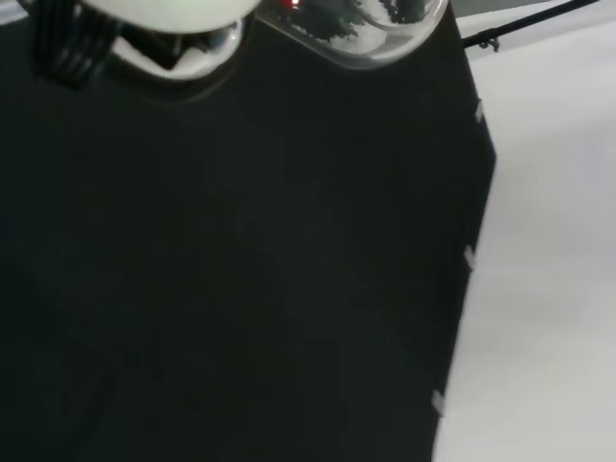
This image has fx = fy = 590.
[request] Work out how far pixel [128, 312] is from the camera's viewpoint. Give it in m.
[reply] Pixel [128, 312] appears at a camera distance of 0.372 m.
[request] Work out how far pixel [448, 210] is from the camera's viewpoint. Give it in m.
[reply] Pixel [448, 210] appears at a camera distance of 0.869 m.
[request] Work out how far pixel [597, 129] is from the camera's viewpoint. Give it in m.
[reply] Pixel [597, 129] appears at a camera distance of 0.996 m.
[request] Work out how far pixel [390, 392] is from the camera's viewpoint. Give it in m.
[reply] Pixel [390, 392] appears at a camera distance of 0.679 m.
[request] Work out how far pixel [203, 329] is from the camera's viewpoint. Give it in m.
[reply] Pixel [203, 329] appears at a camera distance of 0.427 m.
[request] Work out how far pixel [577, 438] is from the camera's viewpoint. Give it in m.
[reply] Pixel [577, 438] appears at a camera distance of 0.705 m.
